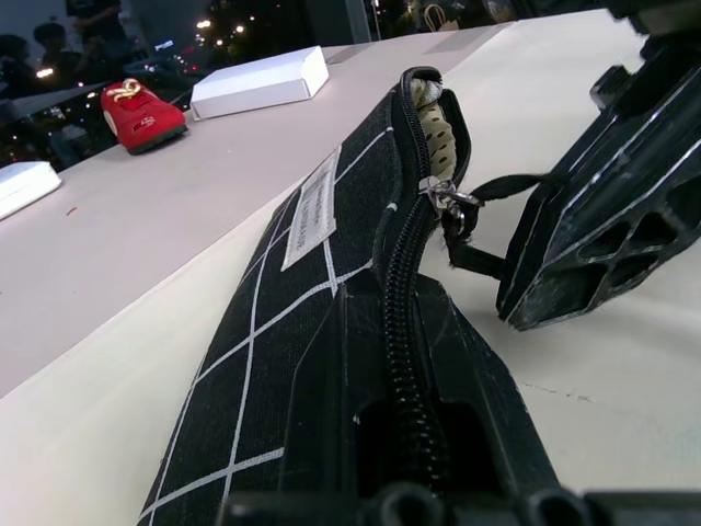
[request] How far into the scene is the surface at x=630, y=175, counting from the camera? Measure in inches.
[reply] 3.7 in
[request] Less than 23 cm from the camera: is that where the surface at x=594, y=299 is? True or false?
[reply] True
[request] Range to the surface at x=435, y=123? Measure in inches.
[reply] 5.4 in
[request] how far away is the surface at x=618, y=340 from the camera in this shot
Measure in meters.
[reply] 0.139 m
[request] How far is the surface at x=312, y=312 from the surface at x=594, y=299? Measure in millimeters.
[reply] 78 mm
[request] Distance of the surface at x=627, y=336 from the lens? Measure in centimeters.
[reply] 13.9 cm
